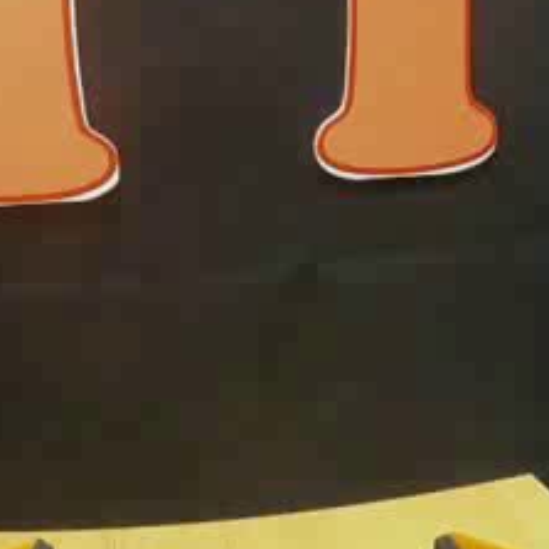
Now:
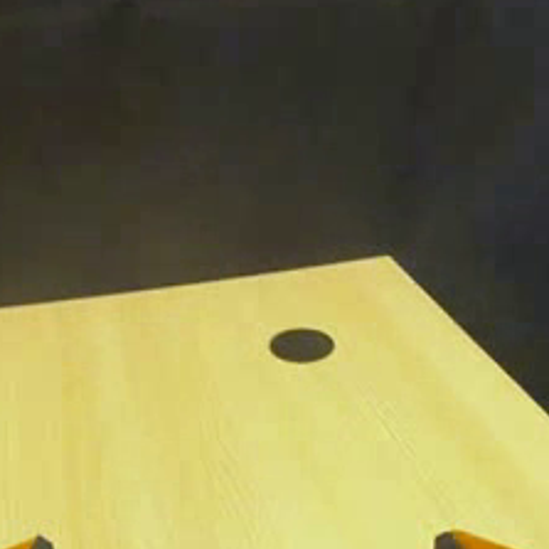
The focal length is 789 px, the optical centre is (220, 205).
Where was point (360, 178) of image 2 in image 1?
[512, 407]
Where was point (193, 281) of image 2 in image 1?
[357, 503]
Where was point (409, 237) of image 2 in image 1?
out of view
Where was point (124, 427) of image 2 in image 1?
out of view
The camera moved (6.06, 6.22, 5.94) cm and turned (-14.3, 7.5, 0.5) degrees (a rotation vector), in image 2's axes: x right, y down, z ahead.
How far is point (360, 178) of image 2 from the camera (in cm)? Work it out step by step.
In image 1: (512, 407)
Lens distortion: too large to triangulate
Depth ≈ 72.1 cm
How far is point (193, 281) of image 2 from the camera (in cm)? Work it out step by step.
In image 1: (357, 503)
Lens distortion: too large to triangulate
Depth ≈ 72.5 cm
